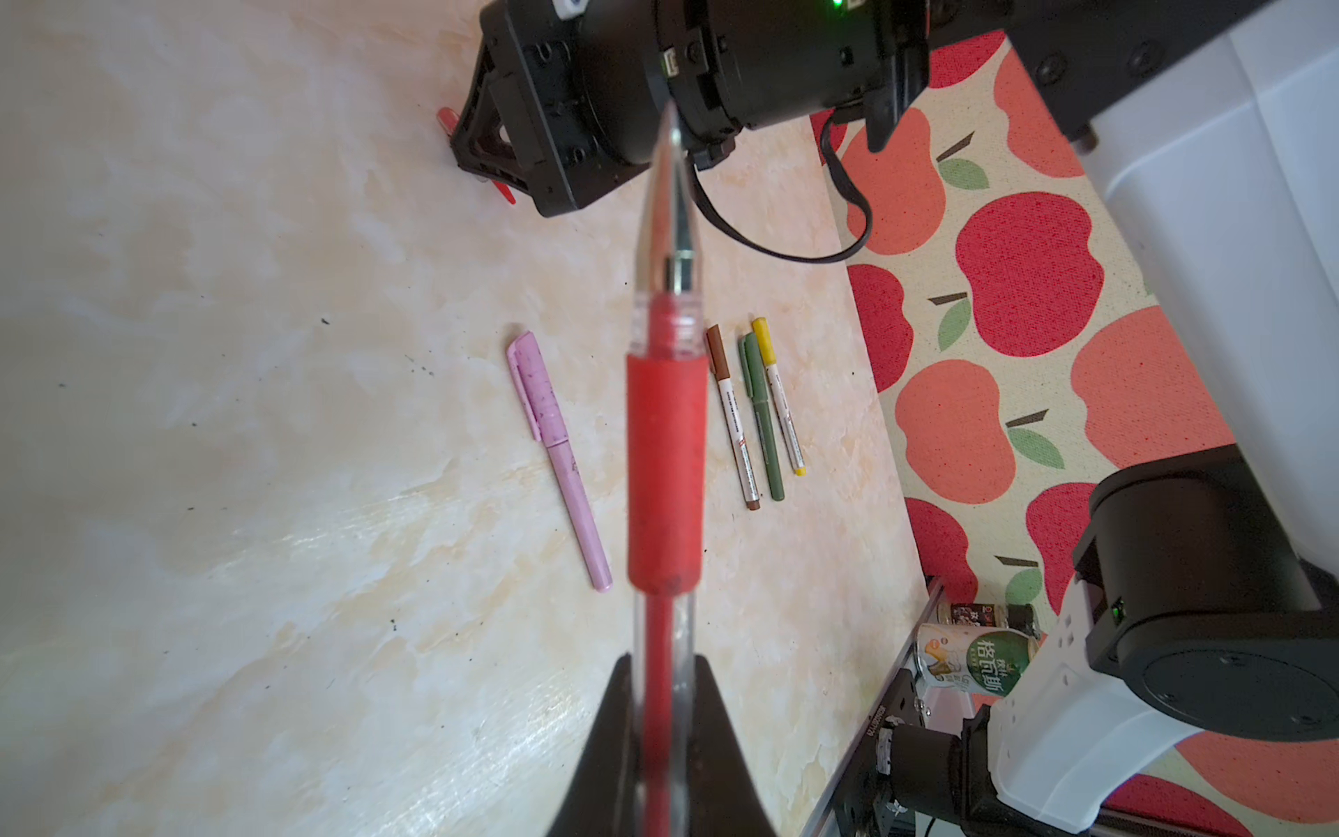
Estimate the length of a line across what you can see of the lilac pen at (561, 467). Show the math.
Physical size: about 13.5 cm
Endpoints: (517, 338), (604, 590)
Size in pixels = sqrt((604 - 517)^2 + (590 - 338)^2) = 267 px
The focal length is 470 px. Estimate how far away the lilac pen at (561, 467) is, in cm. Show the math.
Depth = focal length * physical size / size in pixels = 470 * 13.5 / 267 = 23.8 cm
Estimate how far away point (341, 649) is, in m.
0.17
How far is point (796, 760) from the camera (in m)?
0.36
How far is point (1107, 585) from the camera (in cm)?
22.9
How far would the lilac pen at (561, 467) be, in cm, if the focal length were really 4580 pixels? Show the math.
Depth = focal length * physical size / size in pixels = 4580 * 13.5 / 267 = 231.6 cm
